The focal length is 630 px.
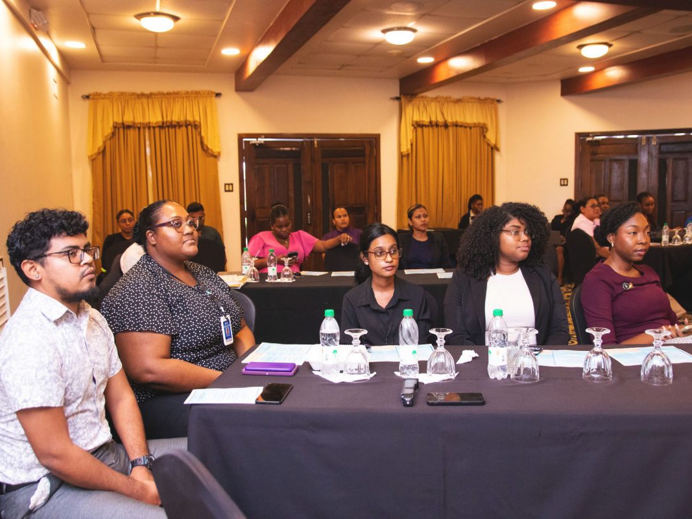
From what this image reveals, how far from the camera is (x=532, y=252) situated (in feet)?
10.7

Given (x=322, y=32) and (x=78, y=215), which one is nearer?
(x=78, y=215)

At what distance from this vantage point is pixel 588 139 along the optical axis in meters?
9.95

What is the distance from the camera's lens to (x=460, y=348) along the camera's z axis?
2705 millimetres

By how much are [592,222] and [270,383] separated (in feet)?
22.4

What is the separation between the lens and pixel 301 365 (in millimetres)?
2478

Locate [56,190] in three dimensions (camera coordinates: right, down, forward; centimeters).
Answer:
(-323, -77, 718)

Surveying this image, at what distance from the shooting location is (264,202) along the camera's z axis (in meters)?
9.46

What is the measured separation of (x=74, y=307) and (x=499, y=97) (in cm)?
913

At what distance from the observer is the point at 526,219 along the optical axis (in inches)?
128

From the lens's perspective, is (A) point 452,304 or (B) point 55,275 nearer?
(B) point 55,275

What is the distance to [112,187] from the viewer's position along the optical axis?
884cm

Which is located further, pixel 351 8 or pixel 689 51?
pixel 689 51

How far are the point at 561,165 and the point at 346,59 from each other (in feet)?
13.3

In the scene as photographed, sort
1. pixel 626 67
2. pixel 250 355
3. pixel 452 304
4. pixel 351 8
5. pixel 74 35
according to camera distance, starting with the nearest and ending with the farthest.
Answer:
pixel 250 355 → pixel 452 304 → pixel 351 8 → pixel 74 35 → pixel 626 67

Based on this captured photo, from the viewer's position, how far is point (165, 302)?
8.81ft

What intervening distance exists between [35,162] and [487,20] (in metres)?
4.58

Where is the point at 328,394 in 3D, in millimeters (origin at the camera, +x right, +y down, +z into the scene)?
(-58, 453, 2135)

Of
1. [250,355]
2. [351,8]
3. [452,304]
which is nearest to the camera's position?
[250,355]

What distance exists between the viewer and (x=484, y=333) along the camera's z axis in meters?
3.11

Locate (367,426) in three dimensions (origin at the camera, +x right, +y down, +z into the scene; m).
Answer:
(0.07, 0.52, 1.96)

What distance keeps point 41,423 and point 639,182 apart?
9870mm

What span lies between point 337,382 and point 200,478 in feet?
4.02
